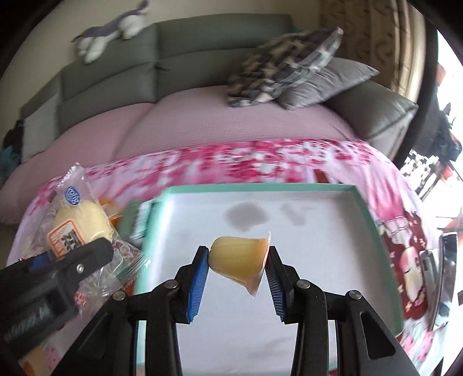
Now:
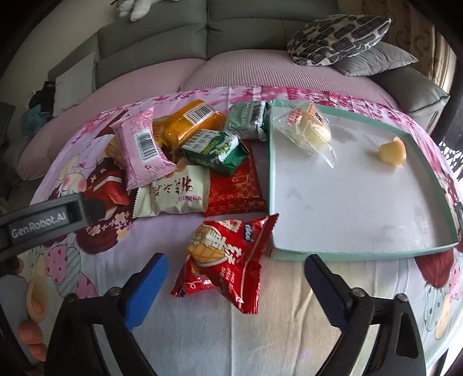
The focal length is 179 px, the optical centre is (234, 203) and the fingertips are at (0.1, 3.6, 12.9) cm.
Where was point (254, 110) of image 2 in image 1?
[134, 217]
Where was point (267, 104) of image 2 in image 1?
[154, 203]
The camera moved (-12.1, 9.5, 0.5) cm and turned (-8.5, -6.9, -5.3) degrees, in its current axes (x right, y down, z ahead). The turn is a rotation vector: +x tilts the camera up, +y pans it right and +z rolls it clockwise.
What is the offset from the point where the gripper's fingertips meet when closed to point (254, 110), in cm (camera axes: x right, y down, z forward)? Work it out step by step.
In image 1: (134, 217)
Lens distortion: too large to triangulate
Depth ≈ 20.6 cm
Right of the camera ≈ 2.6 cm
Down from the camera ≈ -12.1 cm
Offset = (right, down, depth) - fingertips = (2.6, -12.1, 20.6) - (0.1, 3.6, 12.9) = (2.5, -15.7, 7.7) cm
Is that point where the fingertips would close? no
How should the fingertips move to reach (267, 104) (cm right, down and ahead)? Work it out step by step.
In image 1: (154, 203)
Lens distortion: too large to triangulate
Depth ≈ 21.6 cm
Right of the camera ≈ 4.5 cm
Down from the camera ≈ -13.7 cm
Offset = (right, down, depth) - fingertips = (4.5, -13.7, 21.6) - (0.1, 3.6, 12.9) = (4.4, -17.3, 8.7) cm
Is that point where the fingertips would close? no
